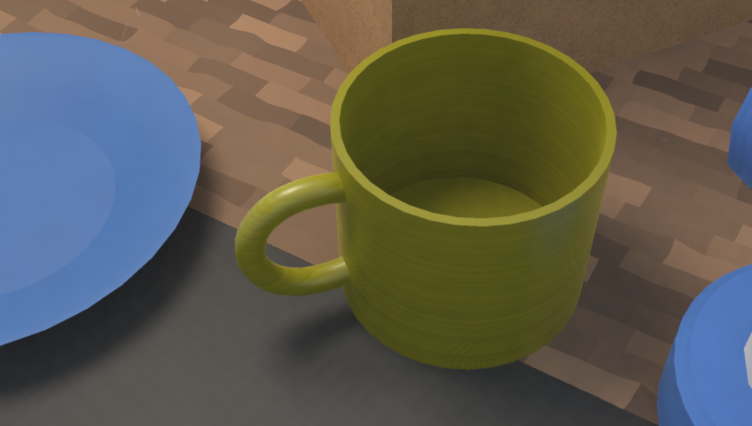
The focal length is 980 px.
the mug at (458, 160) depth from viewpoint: 38.8 centimetres
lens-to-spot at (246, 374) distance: 34.1 centimetres
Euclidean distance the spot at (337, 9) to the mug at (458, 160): 9.3 centimetres
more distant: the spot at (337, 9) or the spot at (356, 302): the spot at (337, 9)
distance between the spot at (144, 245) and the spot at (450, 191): 12.0 centimetres
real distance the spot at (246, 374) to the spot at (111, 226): 8.4 centimetres
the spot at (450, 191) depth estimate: 39.0 centimetres
